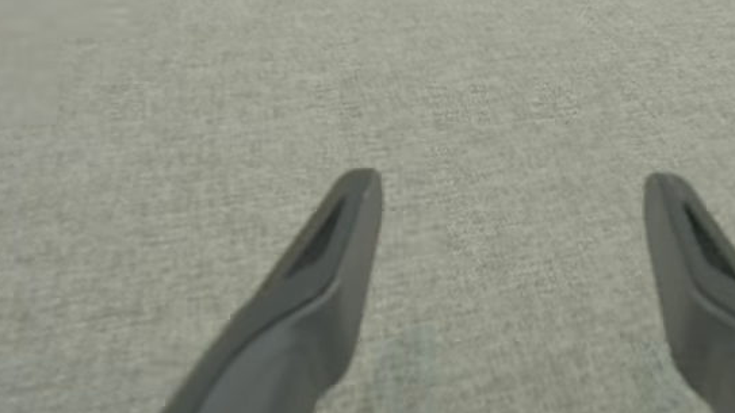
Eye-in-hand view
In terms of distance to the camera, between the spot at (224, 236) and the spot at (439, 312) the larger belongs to the spot at (224, 236).
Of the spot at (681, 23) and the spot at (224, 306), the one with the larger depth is the spot at (681, 23).
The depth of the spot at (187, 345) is 0.133m.
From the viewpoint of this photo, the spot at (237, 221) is 0.155m away.
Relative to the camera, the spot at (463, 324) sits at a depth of 0.130m.
